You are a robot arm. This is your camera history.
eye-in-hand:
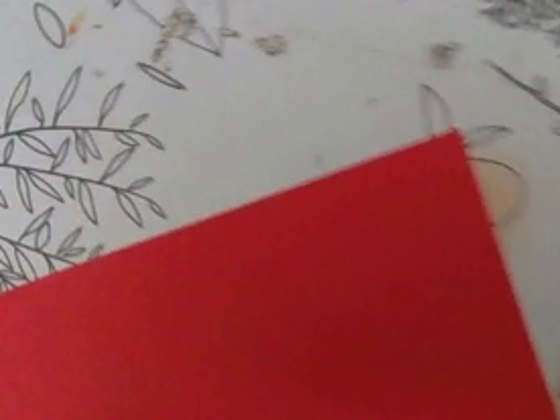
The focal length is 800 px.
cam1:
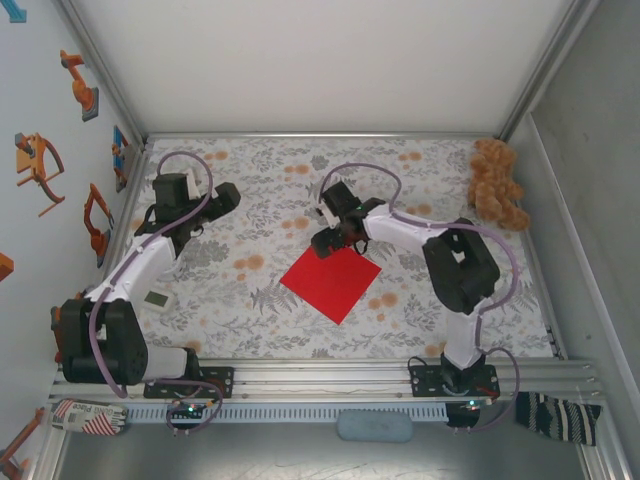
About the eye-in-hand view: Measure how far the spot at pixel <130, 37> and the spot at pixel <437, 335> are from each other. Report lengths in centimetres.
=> around 6.6cm
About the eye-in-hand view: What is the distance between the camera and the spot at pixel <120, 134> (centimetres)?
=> around 13.2cm
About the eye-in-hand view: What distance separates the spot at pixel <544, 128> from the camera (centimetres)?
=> around 11.9cm
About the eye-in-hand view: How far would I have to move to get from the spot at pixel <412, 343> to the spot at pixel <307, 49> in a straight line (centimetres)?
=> around 4.8cm
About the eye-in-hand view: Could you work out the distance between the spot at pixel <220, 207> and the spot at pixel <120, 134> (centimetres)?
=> around 1.9cm
